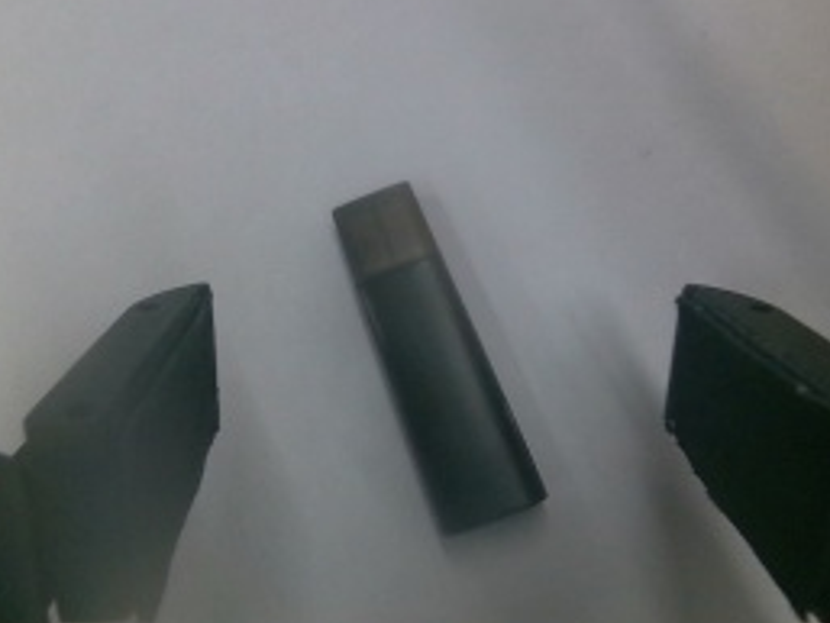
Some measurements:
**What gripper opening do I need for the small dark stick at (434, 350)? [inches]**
0.7 in

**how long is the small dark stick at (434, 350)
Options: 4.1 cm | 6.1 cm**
6.1 cm

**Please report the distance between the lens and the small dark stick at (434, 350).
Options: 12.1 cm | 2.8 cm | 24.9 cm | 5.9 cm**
12.1 cm

